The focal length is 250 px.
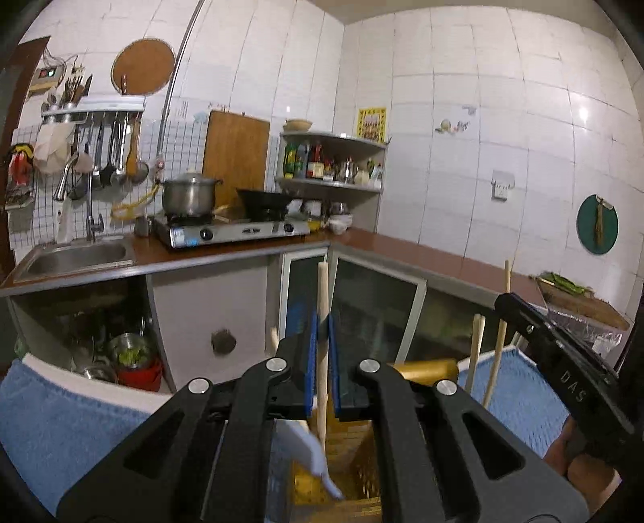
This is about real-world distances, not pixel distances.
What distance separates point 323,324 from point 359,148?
1730mm

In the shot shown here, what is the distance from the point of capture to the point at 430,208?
1.48 m

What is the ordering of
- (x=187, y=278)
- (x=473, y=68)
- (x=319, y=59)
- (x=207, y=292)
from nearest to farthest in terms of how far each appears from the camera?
(x=187, y=278), (x=207, y=292), (x=473, y=68), (x=319, y=59)

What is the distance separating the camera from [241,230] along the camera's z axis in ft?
3.22

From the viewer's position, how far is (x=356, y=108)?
171.3 cm

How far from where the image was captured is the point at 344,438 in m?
0.16

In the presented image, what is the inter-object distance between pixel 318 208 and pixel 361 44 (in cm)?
155.1

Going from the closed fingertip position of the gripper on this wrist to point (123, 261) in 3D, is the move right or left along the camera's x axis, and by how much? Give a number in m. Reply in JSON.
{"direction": "left", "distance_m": 0.656}

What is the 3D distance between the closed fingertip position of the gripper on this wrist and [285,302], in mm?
1091

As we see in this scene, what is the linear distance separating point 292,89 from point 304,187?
2.504ft

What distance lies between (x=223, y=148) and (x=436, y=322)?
1.45 metres

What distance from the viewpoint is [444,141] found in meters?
1.33

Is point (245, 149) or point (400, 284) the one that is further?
point (245, 149)

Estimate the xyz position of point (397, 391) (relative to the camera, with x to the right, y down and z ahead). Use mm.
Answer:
(22, 40, 63)

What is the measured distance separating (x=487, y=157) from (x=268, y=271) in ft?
4.63

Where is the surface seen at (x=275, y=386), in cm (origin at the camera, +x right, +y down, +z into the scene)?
(-1.5, 4.1, 7.1)

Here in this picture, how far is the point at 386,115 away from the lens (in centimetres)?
156.7

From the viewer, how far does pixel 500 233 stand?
118.8 cm

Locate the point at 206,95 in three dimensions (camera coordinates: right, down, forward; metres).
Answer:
(-0.655, -0.916, 1.083)

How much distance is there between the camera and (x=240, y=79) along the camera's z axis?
119.7 centimetres

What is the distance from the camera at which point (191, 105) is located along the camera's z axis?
3.433 feet

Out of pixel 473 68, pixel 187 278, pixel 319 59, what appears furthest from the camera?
pixel 319 59

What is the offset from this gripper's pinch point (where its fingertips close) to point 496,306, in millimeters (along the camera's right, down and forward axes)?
(126, 1, 15)

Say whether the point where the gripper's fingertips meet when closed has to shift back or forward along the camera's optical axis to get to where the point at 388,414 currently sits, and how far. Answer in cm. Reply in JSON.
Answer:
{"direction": "back", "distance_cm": 7.7}

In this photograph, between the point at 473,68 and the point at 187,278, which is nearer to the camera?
the point at 187,278

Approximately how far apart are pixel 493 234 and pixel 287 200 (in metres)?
1.21

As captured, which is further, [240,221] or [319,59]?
[319,59]
